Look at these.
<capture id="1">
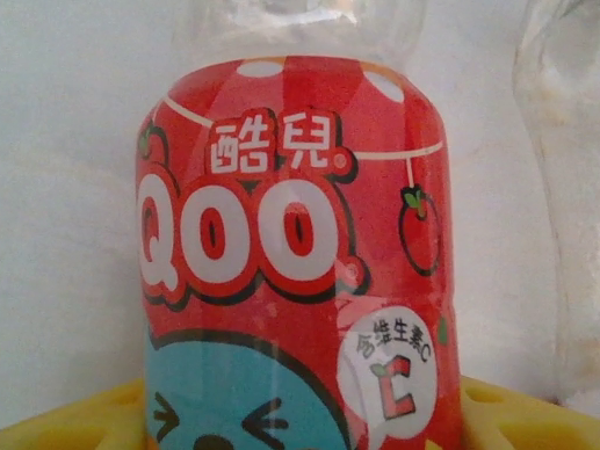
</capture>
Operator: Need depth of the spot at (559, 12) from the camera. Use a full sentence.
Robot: The z-distance from the camera to the spot at (559, 12) is 0.153 meters.
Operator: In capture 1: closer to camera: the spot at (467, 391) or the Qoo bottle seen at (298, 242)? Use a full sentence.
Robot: Weighing the spot at (467, 391) against the Qoo bottle seen at (298, 242) for camera distance, the nearer is the Qoo bottle seen at (298, 242).
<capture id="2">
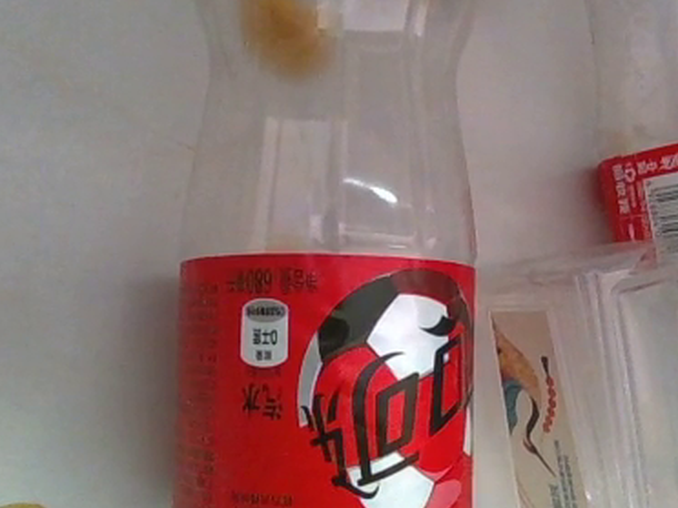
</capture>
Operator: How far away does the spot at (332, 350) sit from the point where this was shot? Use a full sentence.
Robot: The camera depth at the spot at (332, 350) is 0.141 meters.
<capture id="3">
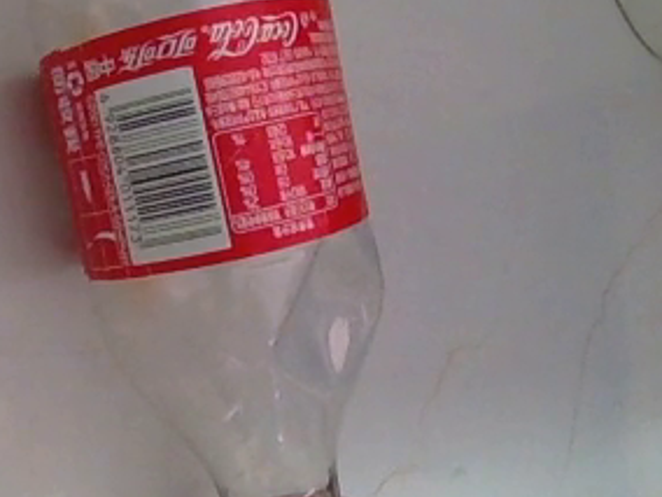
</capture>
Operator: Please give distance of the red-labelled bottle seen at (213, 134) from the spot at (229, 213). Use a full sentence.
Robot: Measured in 3D, the distance from the red-labelled bottle seen at (213, 134) to the spot at (229, 213) is 0.015 meters.
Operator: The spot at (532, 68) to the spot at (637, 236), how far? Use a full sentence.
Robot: A straight line from the spot at (532, 68) to the spot at (637, 236) would be 0.124 meters long.
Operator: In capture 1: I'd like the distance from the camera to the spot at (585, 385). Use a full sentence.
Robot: Along the camera's viewing axis, the spot at (585, 385) is 0.139 meters out.
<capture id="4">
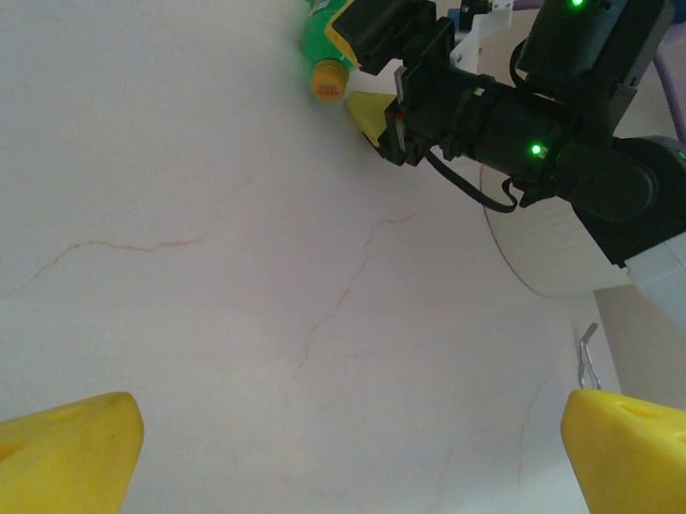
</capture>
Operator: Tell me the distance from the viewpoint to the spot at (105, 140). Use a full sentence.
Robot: The photo places the spot at (105, 140) at a depth of 0.254 meters.
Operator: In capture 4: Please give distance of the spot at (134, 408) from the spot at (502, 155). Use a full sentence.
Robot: The distance separating the spot at (134, 408) and the spot at (502, 155) is roughly 0.264 meters.
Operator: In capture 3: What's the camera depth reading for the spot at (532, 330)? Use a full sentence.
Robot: From where the picture was taken, the spot at (532, 330) is about 0.382 meters away.
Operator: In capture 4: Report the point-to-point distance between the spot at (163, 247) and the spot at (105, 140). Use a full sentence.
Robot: The distance from the spot at (163, 247) to the spot at (105, 140) is 0.074 meters.
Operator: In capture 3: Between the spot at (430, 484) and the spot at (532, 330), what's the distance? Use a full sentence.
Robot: The distance of the spot at (430, 484) from the spot at (532, 330) is about 0.095 meters.
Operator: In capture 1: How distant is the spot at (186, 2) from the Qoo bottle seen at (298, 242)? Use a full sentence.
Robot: The Qoo bottle seen at (298, 242) and the spot at (186, 2) sit about 0.090 meters from each other.
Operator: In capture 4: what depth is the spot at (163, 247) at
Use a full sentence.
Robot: Measured from the camera, the spot at (163, 247) is 0.256 meters away.
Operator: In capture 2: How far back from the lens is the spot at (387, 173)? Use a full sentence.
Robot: Relative to the camera, the spot at (387, 173) sits at a depth of 0.154 meters.
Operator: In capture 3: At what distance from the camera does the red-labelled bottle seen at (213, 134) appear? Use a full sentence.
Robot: The camera sees the red-labelled bottle seen at (213, 134) at a depth of 0.169 meters.
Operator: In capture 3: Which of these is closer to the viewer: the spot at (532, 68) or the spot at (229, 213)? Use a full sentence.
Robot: Between the spot at (532, 68) and the spot at (229, 213), the one more in the foreground is the spot at (229, 213).
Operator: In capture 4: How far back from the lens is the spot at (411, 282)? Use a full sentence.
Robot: Relative to the camera, the spot at (411, 282) sits at a depth of 0.392 meters.
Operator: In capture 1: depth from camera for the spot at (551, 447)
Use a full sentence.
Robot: The distance from the camera to the spot at (551, 447) is 0.069 meters.
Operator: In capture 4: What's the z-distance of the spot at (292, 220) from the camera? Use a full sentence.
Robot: The spot at (292, 220) has a depth from the camera of 0.326 meters.
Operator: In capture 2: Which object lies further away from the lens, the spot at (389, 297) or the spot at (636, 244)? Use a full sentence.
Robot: Between the spot at (389, 297) and the spot at (636, 244), the greater distance from the camera belongs to the spot at (636, 244).
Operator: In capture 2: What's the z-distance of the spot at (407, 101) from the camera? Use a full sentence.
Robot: The z-distance from the camera to the spot at (407, 101) is 0.163 meters.
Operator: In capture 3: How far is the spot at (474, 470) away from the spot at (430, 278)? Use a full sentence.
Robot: The distance of the spot at (474, 470) from the spot at (430, 278) is about 0.071 meters.
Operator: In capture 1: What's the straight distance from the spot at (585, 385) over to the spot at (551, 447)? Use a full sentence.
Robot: The vector from the spot at (585, 385) to the spot at (551, 447) has a length of 0.087 meters.
